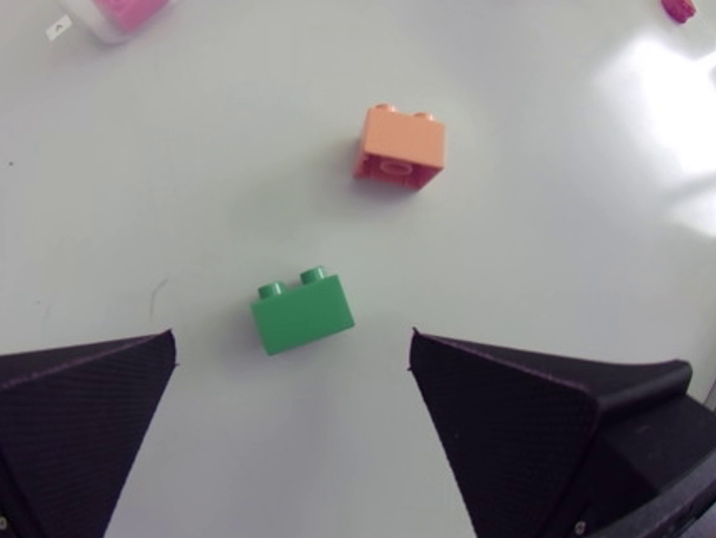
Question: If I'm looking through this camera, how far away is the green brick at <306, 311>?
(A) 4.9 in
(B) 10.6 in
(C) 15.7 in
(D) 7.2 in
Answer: A

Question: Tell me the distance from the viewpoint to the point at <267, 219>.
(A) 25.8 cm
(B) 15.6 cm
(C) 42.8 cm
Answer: B

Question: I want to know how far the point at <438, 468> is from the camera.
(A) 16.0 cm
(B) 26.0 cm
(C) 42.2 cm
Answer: A

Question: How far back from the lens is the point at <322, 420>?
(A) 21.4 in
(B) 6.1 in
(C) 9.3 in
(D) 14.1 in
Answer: B

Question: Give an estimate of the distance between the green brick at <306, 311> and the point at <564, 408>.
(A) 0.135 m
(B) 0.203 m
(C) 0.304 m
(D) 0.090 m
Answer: D

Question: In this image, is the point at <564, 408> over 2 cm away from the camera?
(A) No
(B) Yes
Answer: B

